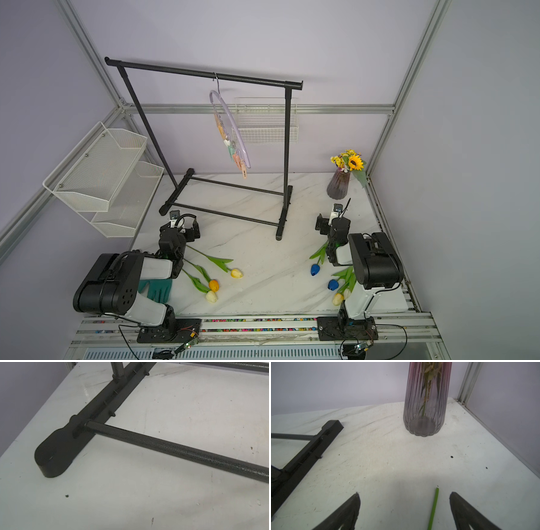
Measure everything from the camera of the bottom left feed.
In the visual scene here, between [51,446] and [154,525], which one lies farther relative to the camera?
[51,446]

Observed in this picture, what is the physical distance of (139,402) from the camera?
316mm

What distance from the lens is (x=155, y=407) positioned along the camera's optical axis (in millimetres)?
298

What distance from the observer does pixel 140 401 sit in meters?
0.317

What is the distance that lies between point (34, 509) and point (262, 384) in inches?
12.39

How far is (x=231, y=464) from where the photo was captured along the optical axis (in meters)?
0.189

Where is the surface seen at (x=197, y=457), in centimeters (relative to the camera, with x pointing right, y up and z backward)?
(6.1, -1.0, -20.3)

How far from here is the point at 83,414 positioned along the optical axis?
0.914 feet

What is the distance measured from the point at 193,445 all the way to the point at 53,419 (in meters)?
0.204

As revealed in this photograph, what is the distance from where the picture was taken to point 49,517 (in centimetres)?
22.4

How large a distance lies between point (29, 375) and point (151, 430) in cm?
24.1

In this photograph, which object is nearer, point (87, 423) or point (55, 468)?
point (55, 468)

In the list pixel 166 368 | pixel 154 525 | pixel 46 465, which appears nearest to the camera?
pixel 154 525

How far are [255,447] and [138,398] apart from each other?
0.571ft

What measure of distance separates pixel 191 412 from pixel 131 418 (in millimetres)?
79

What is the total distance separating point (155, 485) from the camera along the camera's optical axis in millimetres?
216

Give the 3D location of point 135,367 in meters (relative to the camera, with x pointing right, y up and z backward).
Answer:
(0.004, 0.116, -0.346)

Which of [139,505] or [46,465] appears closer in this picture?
[139,505]

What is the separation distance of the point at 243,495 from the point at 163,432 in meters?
0.113

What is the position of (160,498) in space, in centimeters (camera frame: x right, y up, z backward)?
(2.6, -4.6, -20.5)

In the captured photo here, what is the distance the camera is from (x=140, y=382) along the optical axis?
1.156ft

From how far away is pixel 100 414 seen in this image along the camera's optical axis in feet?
0.946

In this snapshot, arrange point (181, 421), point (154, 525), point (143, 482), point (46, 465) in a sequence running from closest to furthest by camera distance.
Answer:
point (154, 525) → point (143, 482) → point (46, 465) → point (181, 421)
